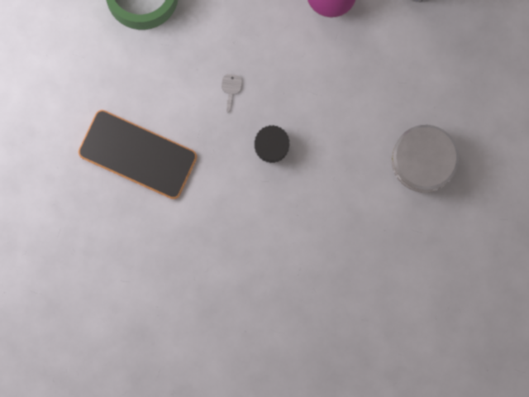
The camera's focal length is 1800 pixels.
(1) What is the true length of the phone, not its size in pixels? In meters, please. Answer in JSON.
Solution: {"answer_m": 0.14}
(2) How wide is the phone, for grasping purposes? In meters, please. Answer in JSON.
Solution: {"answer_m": 0.07}
(3) the depth at the key? In meters, please. Answer in JSON.
Solution: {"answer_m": 2.35}
